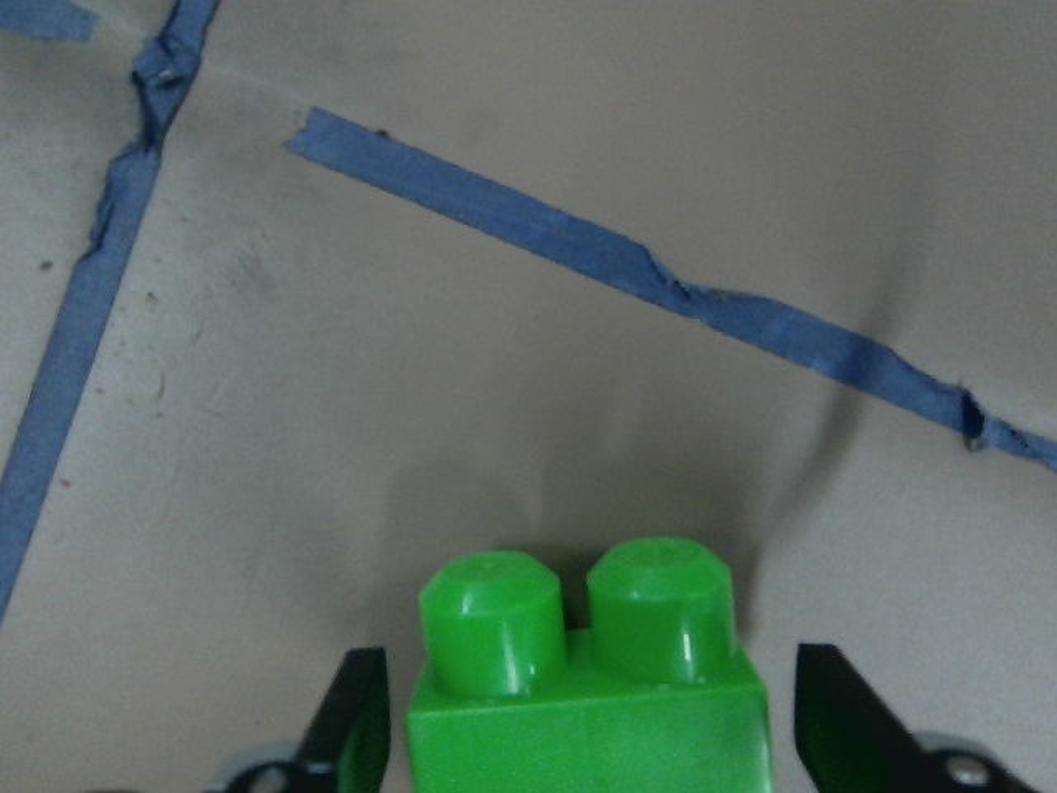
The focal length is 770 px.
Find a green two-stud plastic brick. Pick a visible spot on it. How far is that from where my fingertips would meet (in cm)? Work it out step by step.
Where the fingertips would meet: pixel (588, 675), depth ≈ 16.0 cm
Green two-stud plastic brick: pixel (644, 702), depth ≈ 12.9 cm
Forward = object depth - fingertip depth = 12.9 - 16.0 = -3.1 cm
Right of the fingertips ≈ 0.7 cm
Down from the fingertips ≈ -0.7 cm
Distance = √(forward² + right² + down²) = √((-3.1)² + 0.7² + (-0.7)²) = 3.3 cm
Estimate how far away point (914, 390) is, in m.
0.152
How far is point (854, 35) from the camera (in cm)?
14.6
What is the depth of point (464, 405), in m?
0.156
